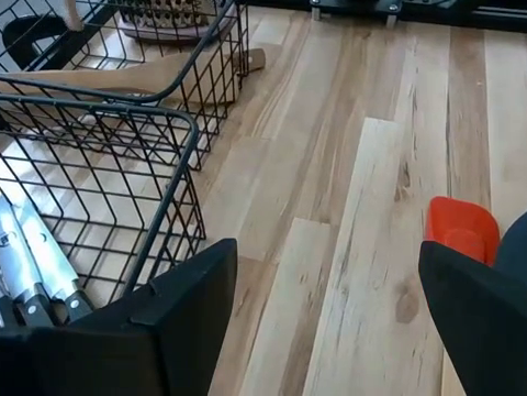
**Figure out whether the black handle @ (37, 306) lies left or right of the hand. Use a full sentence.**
Compared with the jaws, the black handle @ (37, 306) is off to the left.

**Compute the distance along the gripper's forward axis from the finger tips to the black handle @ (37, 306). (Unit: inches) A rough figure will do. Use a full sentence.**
The fingertips would come level with the black handle @ (37, 306) after a forward move of 5 in.

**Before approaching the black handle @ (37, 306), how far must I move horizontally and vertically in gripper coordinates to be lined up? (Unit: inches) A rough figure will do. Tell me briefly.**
Move 8 in left and 5 in down.

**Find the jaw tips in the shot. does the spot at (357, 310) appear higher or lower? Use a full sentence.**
In the shot, the spot at (357, 310) appears lower than the jaw tips.

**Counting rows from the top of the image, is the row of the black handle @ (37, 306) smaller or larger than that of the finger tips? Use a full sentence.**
The row number is larger for the black handle @ (37, 306).

